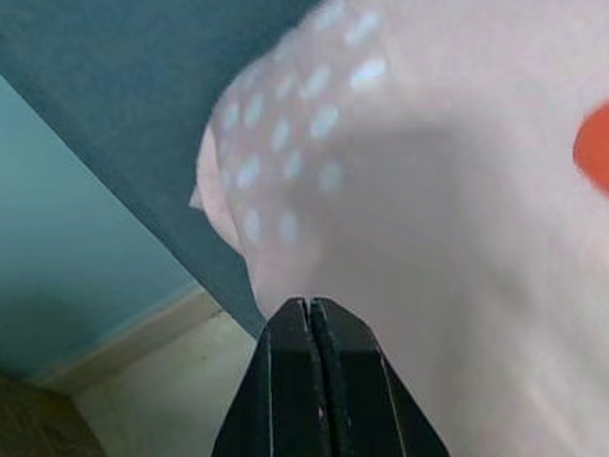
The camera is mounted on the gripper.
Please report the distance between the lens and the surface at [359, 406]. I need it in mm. 79 mm or so.
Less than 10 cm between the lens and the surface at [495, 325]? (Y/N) N
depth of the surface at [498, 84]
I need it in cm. 17.3 cm, roughly.
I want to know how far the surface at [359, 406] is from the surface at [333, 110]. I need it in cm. I get 16.8 cm.
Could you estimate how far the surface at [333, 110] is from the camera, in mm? 232 mm or so.
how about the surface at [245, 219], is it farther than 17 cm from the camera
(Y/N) Y
